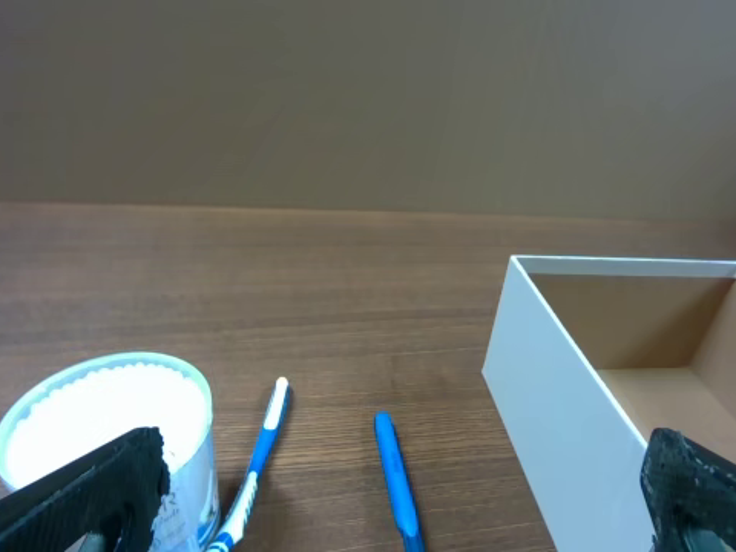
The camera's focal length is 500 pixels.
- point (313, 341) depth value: 40 cm
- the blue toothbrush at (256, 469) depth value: 28 cm
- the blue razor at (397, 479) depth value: 28 cm
